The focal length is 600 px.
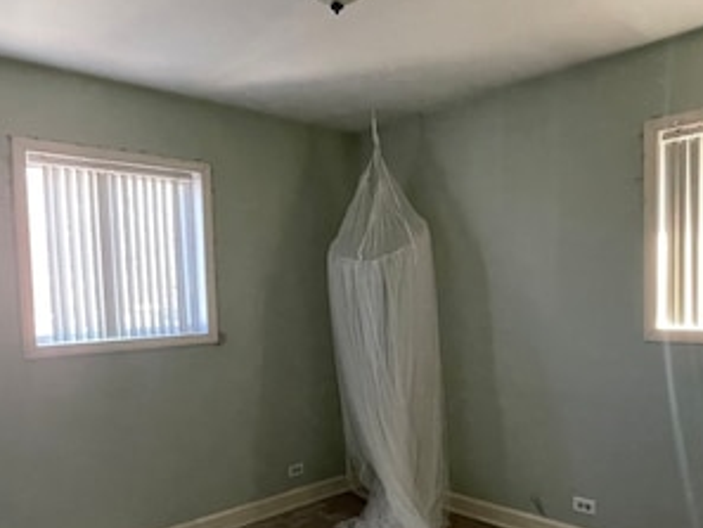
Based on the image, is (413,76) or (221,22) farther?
(413,76)

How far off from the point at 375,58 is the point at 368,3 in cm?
49

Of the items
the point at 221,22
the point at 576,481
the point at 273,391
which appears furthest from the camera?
the point at 273,391

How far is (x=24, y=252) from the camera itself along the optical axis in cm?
268

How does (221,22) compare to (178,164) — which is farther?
(178,164)

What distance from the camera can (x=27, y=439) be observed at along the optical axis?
262 cm

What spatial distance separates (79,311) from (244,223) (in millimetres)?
1034

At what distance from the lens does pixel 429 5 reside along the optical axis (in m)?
2.30

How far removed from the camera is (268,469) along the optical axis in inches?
136

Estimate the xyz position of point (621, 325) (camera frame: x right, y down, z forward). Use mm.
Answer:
(1262, 303, 2751)

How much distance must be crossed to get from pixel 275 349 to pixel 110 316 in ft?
3.26

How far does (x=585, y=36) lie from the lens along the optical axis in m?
2.61

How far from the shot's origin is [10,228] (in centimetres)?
266

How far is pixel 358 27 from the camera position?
2468 mm

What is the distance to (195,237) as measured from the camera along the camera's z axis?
331 centimetres

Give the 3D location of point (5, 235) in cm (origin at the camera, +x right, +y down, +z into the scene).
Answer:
(-150, -10, 264)

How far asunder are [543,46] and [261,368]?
223 cm

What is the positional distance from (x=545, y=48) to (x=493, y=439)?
1982 mm

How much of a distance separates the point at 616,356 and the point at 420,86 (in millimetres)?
1654

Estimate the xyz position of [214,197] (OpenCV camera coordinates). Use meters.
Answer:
(-0.75, -0.34, 3.35)

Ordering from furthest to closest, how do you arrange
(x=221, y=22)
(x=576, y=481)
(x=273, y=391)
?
(x=273, y=391) → (x=576, y=481) → (x=221, y=22)

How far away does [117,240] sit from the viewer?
3.04 metres

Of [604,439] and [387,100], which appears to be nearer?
[604,439]
